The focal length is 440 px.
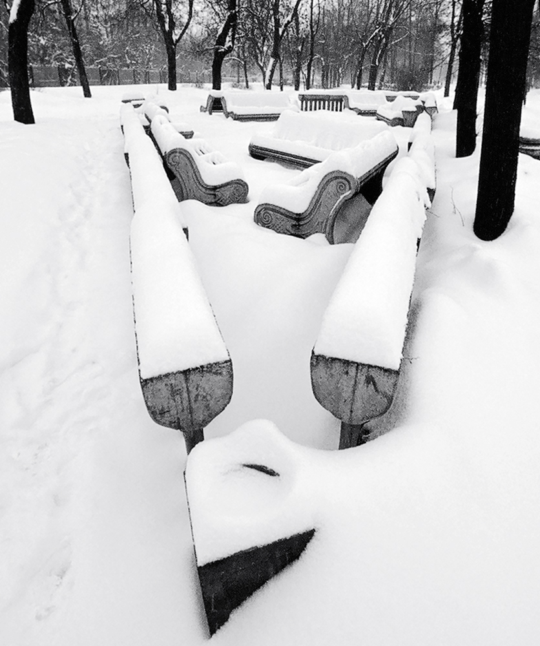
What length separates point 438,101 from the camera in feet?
103

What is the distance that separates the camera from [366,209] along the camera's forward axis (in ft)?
18.0

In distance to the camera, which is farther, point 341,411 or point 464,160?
point 464,160

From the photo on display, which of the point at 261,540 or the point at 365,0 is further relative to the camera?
the point at 365,0

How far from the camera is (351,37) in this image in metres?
34.5

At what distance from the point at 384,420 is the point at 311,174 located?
3.38 m

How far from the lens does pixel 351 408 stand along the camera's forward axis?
5.15 feet

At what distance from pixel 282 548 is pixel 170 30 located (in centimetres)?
2749

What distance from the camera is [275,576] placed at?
1.38 meters

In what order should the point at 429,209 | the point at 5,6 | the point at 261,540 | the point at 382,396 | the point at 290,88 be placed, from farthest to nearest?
the point at 290,88
the point at 5,6
the point at 429,209
the point at 382,396
the point at 261,540

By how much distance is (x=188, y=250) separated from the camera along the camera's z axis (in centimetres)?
231

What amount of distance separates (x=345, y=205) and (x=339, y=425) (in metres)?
3.20

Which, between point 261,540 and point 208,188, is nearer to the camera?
point 261,540

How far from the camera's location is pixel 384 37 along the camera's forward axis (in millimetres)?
25469

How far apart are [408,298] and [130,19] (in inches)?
1066

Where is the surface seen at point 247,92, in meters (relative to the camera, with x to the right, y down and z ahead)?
(-0.71, -7.40, 14.13)

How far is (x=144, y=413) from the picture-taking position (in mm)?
2475

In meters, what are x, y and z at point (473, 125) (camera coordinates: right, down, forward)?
(2.94, -2.87, 6.39)

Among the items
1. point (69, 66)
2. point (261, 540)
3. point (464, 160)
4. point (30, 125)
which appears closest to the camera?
point (261, 540)

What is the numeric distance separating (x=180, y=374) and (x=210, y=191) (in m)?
3.97

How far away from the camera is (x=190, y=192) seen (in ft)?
17.0

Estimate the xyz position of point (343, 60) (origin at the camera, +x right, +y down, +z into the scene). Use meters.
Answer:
(6.92, -24.77, 41.59)

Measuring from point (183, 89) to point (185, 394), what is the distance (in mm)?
28623
